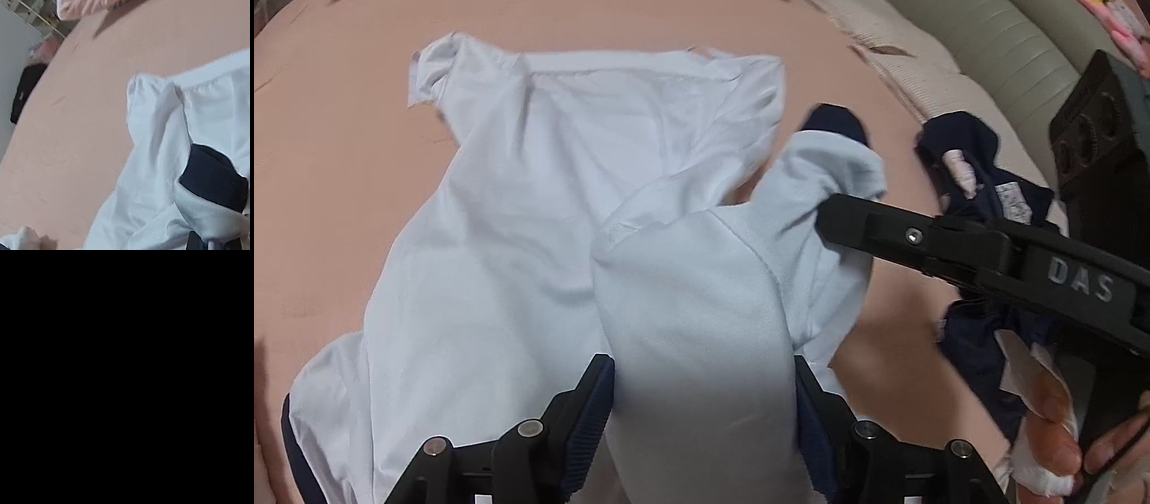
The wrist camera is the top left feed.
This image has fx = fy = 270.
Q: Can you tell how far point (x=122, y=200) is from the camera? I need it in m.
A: 0.263
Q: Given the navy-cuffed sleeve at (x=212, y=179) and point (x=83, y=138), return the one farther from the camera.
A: point (x=83, y=138)
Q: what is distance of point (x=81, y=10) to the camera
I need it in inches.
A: 31.3
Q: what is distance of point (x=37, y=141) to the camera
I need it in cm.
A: 74.1
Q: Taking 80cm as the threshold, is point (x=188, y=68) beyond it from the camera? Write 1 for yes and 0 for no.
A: 0
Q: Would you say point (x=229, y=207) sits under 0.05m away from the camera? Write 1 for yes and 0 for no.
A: 0
